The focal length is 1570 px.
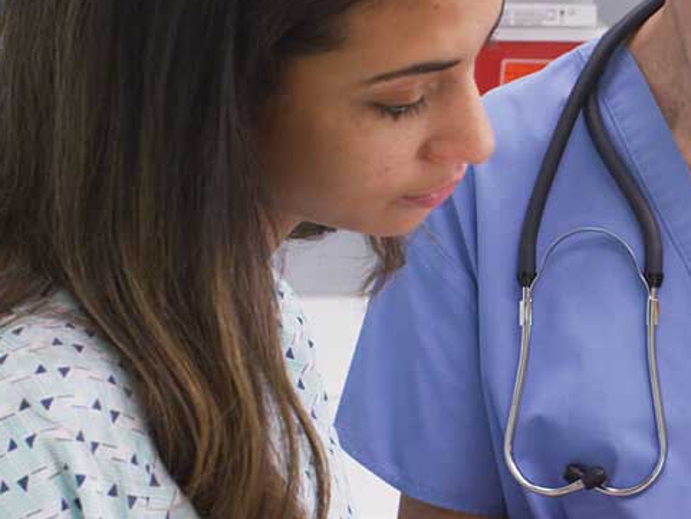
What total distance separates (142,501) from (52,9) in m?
0.24

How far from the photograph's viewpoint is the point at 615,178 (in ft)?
3.71

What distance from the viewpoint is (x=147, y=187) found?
0.75 m

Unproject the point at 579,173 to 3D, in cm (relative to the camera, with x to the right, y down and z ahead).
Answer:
(17, -6, 114)

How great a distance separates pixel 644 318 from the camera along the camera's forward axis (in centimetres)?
110

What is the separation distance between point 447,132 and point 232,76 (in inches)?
5.0

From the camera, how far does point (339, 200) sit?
0.83 m

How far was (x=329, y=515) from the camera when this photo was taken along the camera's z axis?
0.94 m

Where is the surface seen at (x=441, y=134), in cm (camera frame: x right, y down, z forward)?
(5, -6, 81)

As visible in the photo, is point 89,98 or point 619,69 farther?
point 619,69

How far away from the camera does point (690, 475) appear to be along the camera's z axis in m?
1.07

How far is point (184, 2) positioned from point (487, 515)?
1.76 ft

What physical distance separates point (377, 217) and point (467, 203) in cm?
30

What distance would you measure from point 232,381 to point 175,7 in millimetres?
180

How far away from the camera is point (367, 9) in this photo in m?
0.76

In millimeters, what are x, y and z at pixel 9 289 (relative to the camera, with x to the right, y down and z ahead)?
(-158, 14, 743)

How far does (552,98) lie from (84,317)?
54 cm

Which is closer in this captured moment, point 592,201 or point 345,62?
point 345,62

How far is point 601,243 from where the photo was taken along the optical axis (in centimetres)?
112

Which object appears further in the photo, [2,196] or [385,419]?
[385,419]

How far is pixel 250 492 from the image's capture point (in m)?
0.76
